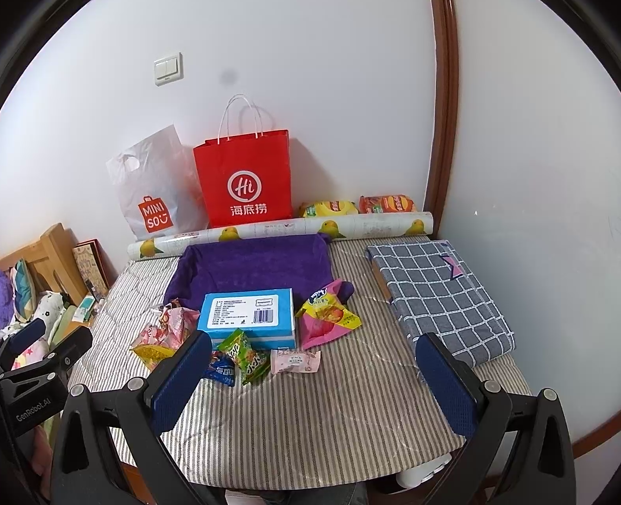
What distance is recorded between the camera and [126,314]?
1.389 feet

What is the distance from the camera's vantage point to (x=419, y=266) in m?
0.493

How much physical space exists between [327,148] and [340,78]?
212 mm

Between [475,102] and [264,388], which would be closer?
[264,388]

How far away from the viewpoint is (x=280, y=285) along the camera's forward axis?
1.623 feet

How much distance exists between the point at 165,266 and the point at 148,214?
147 millimetres

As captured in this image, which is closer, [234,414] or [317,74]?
[234,414]

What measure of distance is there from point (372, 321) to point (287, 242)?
0.925 ft

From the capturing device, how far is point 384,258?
19.75 inches

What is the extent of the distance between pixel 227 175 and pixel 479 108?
691mm

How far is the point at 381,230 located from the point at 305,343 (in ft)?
1.209

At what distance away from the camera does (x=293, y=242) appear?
58.8cm

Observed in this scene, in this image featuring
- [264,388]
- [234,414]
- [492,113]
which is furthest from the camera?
[492,113]

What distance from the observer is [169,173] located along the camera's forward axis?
0.494 meters

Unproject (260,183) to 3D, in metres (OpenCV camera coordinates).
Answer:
(-0.121, -0.168, 0.562)

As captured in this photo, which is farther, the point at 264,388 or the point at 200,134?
the point at 200,134

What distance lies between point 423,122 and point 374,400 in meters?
0.749

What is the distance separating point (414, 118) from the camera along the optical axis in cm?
61.1

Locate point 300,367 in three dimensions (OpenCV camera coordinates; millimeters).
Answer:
(-15, 168, 325)

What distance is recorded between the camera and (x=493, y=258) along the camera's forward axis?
20.33 inches

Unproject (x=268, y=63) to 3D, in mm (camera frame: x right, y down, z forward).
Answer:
(-112, -499, 488)

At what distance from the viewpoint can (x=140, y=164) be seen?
443 mm

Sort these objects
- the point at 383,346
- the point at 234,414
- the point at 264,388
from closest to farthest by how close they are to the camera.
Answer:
the point at 234,414 → the point at 264,388 → the point at 383,346
